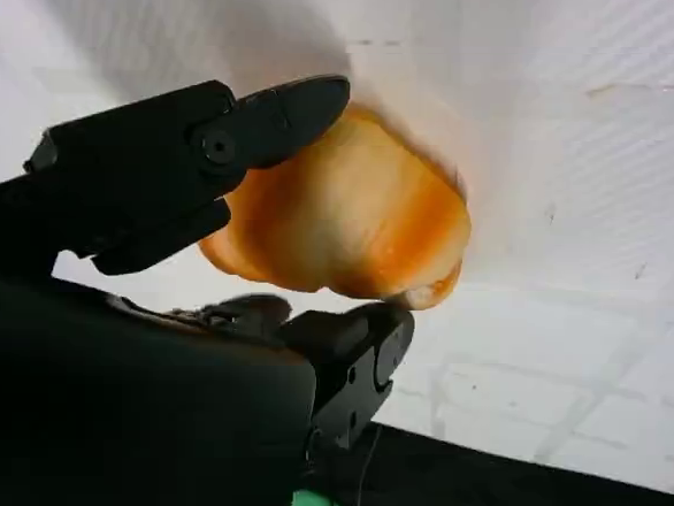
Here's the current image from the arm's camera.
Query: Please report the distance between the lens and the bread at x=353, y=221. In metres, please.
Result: 0.131 metres
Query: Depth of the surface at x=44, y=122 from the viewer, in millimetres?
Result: 213 millimetres
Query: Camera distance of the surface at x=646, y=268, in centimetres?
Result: 16.3 centimetres
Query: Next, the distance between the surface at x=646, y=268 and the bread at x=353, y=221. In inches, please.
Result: 4.4 inches
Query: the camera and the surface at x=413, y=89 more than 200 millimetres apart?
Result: No
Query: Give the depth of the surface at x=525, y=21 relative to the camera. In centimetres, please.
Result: 11.1 centimetres
